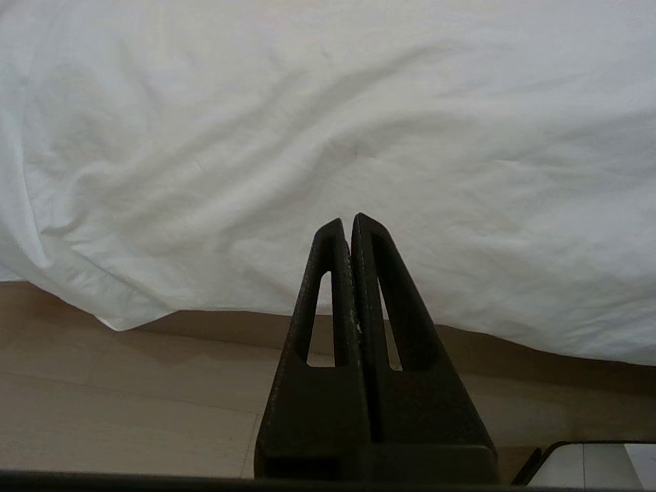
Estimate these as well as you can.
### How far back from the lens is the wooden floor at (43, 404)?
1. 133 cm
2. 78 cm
2.

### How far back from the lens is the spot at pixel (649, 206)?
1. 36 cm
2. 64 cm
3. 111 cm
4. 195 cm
1.

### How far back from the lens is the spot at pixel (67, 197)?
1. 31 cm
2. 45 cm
2.

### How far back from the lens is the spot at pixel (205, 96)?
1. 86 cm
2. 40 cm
2.

